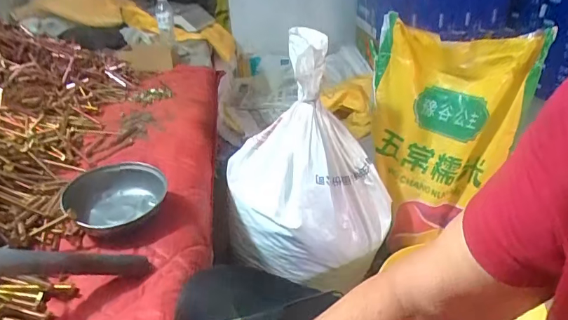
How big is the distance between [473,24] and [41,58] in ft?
7.566

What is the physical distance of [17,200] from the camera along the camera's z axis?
2.068 ft

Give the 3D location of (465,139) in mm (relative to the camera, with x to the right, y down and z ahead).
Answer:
(347, -40, 837)

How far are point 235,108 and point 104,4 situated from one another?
2.457 feet

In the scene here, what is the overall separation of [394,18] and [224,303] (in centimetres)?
69.6

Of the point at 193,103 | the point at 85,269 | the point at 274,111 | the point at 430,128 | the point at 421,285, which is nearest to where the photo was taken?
the point at 421,285

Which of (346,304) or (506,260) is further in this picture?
(346,304)

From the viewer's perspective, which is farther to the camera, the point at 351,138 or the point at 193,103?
the point at 193,103

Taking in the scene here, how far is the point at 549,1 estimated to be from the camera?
87.64 inches

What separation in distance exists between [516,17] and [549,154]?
8.801 ft

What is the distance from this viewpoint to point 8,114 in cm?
88.8

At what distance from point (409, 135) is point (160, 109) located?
0.594 m

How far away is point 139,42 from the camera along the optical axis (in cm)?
158.0

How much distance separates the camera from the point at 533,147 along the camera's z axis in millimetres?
259

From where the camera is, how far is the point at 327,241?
2.563 feet

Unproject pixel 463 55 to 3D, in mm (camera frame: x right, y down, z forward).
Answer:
(323, -188, 784)

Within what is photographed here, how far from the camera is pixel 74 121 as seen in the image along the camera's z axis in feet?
3.284

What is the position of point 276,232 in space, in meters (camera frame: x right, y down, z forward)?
(-0.013, 0.128, 0.773)

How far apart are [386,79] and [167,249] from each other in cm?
57.8

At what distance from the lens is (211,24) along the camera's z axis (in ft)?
6.932

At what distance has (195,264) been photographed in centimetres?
55.5

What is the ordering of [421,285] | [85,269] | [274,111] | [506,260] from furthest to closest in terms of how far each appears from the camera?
1. [274,111]
2. [85,269]
3. [421,285]
4. [506,260]

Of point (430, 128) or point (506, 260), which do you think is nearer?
point (506, 260)
